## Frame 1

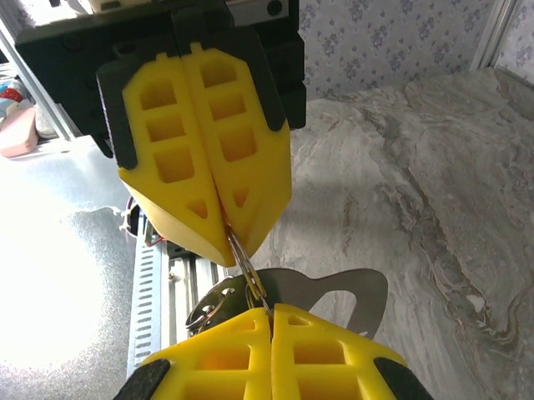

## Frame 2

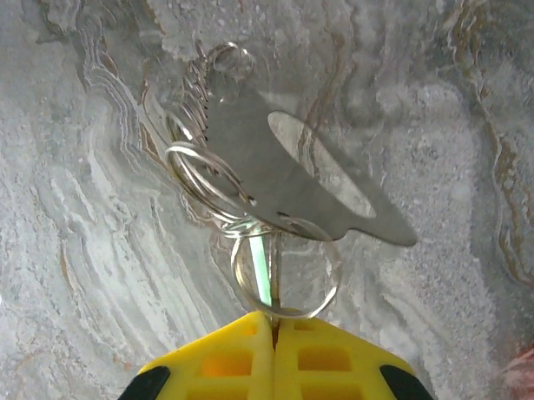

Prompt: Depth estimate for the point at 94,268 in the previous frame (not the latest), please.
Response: 0.476m

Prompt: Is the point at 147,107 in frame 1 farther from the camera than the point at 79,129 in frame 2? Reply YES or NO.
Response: NO

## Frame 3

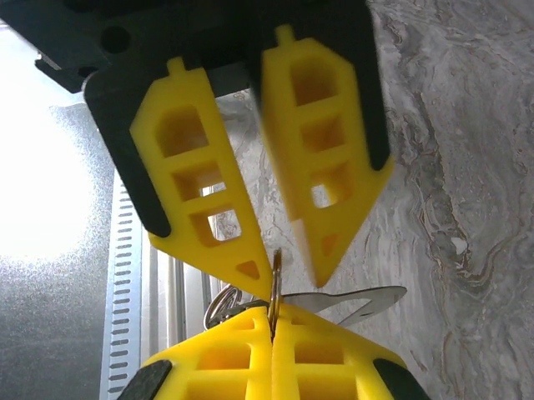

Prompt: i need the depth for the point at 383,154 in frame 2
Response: 0.192m

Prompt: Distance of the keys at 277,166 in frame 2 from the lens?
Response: 0.189m

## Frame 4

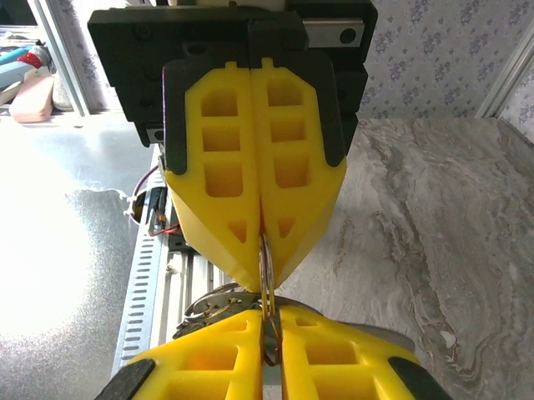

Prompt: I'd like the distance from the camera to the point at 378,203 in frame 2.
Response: 0.190m

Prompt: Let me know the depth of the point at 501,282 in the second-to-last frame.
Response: 0.372m

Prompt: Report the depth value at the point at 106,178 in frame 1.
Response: 0.615m

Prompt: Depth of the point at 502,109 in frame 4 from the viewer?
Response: 0.848m

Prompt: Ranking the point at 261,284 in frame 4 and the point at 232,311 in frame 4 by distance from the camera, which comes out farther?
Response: The point at 232,311 in frame 4

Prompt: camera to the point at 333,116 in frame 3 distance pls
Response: 0.075m

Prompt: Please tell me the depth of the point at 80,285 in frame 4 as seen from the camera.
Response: 0.449m

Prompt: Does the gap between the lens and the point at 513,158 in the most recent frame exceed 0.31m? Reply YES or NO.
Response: YES

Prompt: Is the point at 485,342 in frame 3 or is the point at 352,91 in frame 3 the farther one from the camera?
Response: The point at 485,342 in frame 3

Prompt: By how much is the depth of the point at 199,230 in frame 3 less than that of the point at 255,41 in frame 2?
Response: 0.116m

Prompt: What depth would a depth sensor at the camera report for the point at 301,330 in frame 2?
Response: 0.079m

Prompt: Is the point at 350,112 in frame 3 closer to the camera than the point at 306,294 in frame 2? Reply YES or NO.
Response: YES

